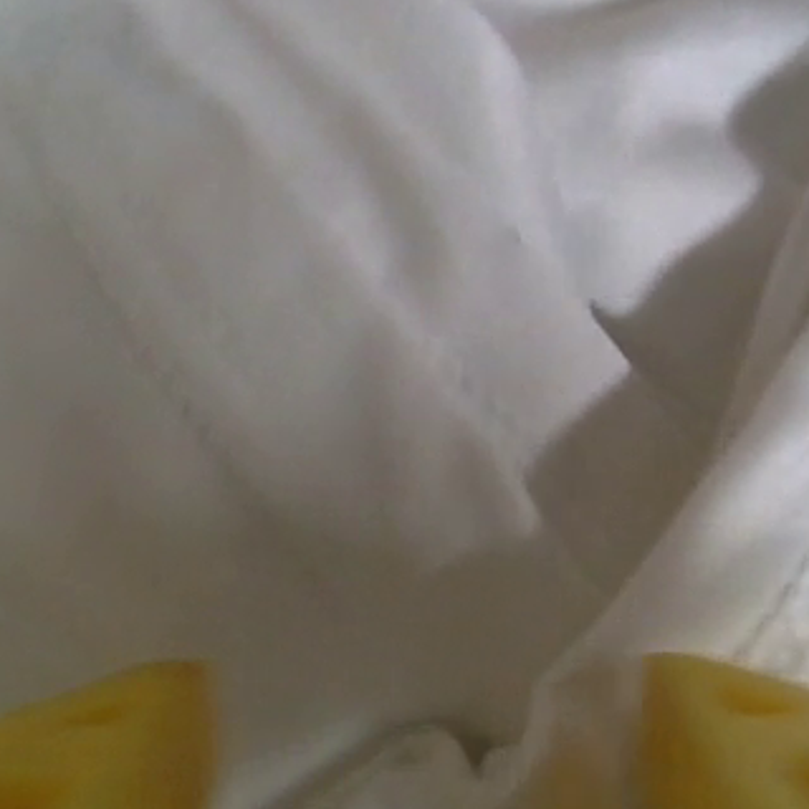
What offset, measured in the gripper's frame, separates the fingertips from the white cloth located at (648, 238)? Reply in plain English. Reaching the white cloth located at (648, 238) means the fingers travel 3.2 centimeters right, 2.3 centimeters up and 6.4 centimeters forward.
